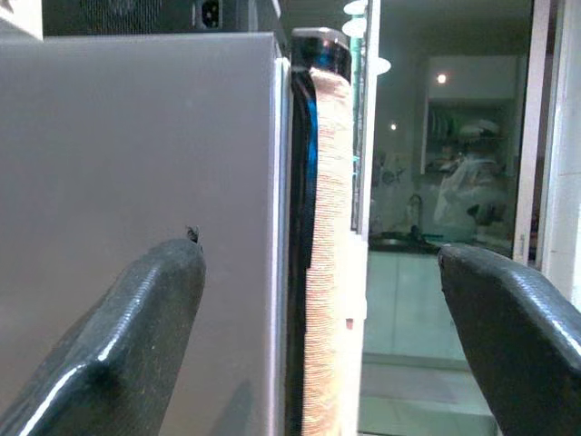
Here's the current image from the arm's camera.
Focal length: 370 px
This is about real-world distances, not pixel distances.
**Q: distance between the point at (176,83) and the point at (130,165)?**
5.4cm

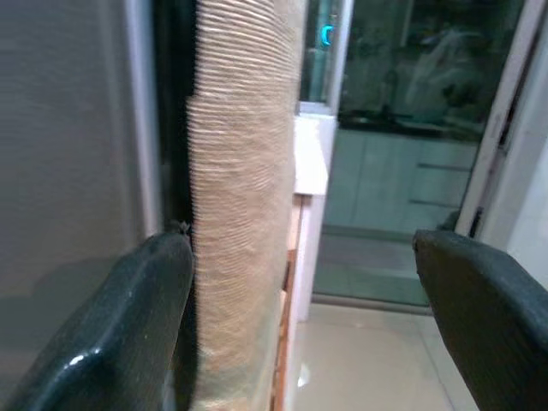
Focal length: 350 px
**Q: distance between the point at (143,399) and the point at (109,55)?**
9.3cm

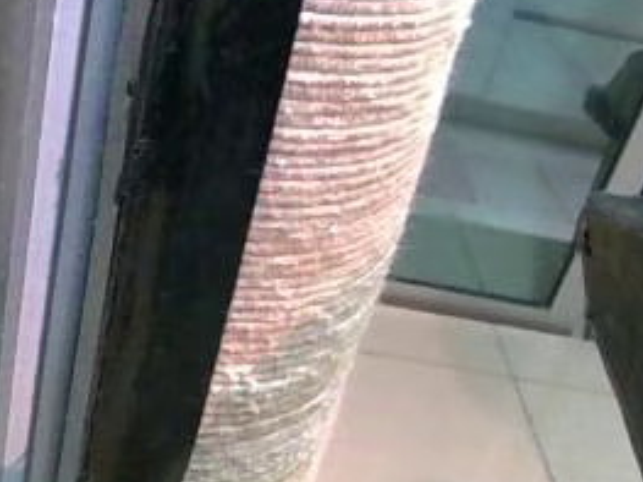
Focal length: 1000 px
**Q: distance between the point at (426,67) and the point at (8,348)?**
5.8cm

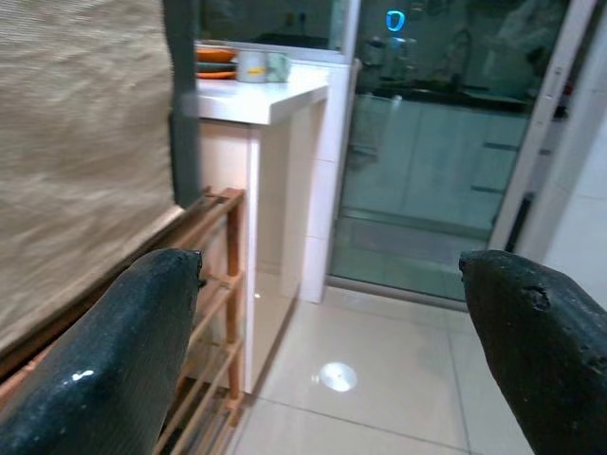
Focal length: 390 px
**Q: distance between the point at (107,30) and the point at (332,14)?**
85.3cm

